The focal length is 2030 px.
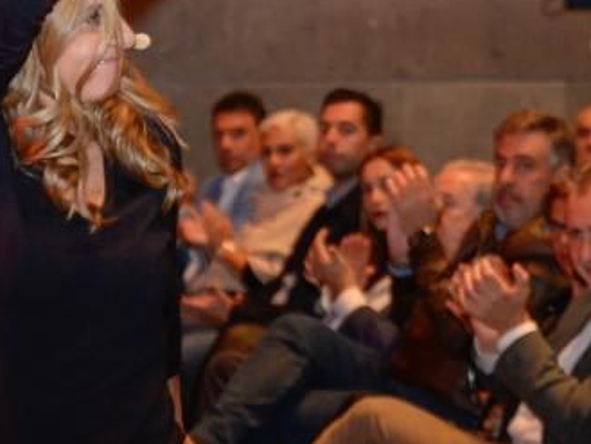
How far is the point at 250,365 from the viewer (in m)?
5.46

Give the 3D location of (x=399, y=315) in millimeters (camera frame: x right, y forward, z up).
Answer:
(291, 5653, -261)

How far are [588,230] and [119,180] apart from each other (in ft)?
7.04

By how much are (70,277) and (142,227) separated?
5.6 inches

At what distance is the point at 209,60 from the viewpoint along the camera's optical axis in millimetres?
8605

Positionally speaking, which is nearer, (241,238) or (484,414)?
(484,414)

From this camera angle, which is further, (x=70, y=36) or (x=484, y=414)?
(x=484, y=414)

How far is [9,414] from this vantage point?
8.23 ft

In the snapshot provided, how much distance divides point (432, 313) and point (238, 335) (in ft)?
3.25

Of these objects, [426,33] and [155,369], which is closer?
[155,369]

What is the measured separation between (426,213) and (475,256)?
0.19 m

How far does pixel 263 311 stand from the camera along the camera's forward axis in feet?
20.6

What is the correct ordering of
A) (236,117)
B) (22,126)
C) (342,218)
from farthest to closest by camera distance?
(236,117)
(342,218)
(22,126)

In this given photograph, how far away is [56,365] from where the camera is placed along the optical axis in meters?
2.52

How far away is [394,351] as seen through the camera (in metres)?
5.38

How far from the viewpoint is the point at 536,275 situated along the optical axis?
5.40 meters

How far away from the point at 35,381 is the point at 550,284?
3028 mm

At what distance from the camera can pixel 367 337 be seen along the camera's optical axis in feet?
18.1

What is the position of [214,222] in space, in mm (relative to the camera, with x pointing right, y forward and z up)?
(-264, 6649, 0)

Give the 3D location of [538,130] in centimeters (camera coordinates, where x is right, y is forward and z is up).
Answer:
(73, 609, 28)

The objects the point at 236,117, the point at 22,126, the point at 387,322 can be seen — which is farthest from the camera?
the point at 236,117

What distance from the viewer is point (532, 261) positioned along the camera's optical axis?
5.53 metres

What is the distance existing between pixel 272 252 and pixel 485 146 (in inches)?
75.3
